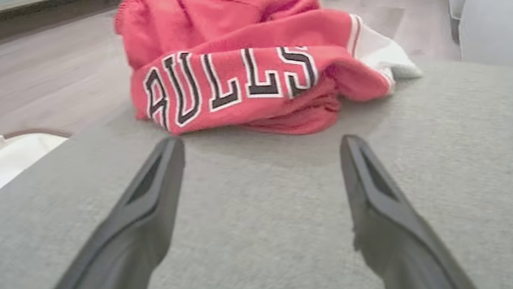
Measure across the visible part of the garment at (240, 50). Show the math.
Actual size ~ 26.3 cm
Edge pixels: (125, 50), (402, 50)
Size in pixels = 402 - 125 = 277 px
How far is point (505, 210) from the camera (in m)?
0.23
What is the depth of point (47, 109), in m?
1.17
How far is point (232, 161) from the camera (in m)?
0.28
